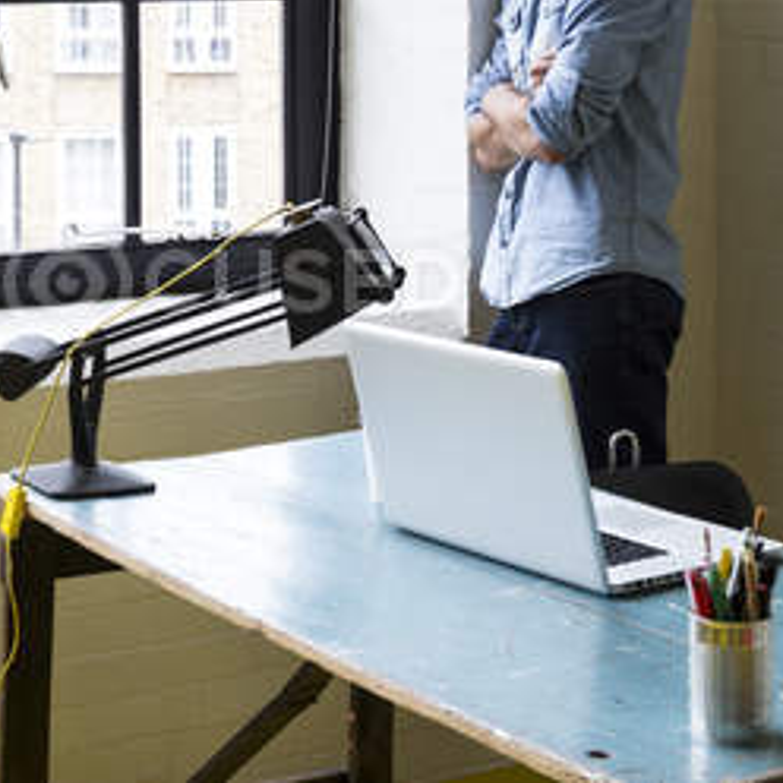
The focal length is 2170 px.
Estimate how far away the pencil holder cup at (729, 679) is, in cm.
211.1
